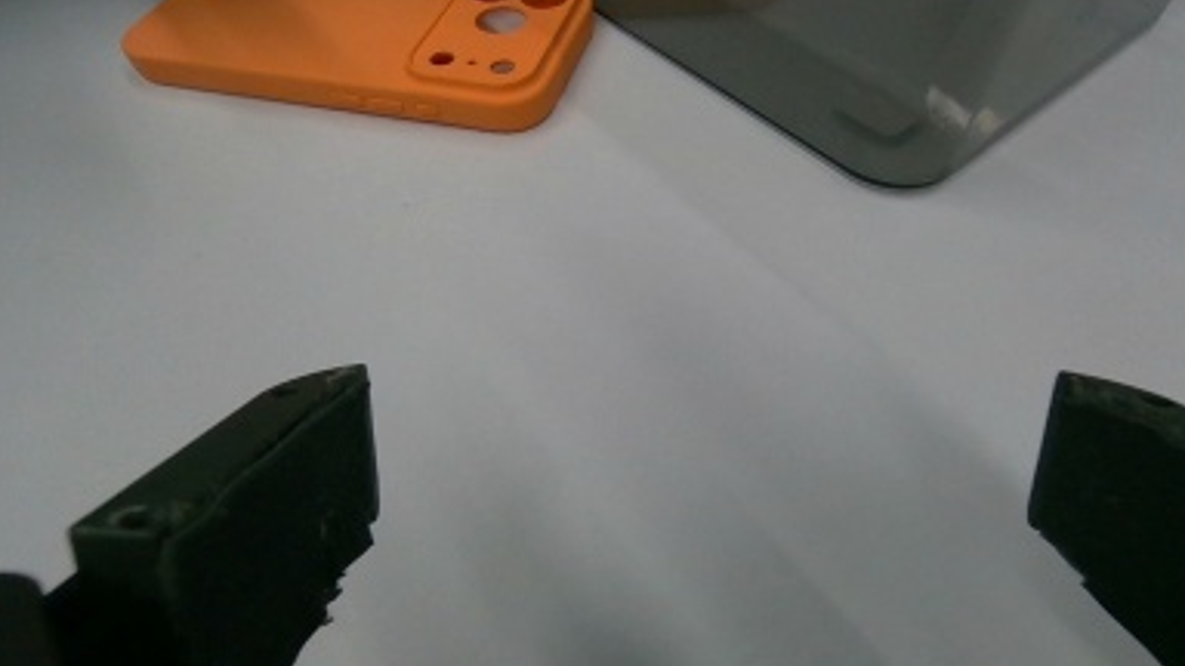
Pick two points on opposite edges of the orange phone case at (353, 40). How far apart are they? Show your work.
Physical size ≈ 15.8 cm
Endpoints: (135, 24), (581, 57)
Size in pixels = sqrt((581 - 135)^2 + (57 - 24)^2) = 447 px
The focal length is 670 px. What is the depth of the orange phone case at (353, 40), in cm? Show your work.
Distance from the camera = focal length * physical size / size in pixels = 670 * 15.8 / 447 = 23.7 cm
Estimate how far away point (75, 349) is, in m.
0.167
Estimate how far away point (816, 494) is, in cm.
14.2
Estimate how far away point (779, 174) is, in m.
0.198
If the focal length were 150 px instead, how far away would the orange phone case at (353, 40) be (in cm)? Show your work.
Distance from the camera = focal length * physical size / size in pixels = 150 * 15.8 / 447 = 5.3 cm
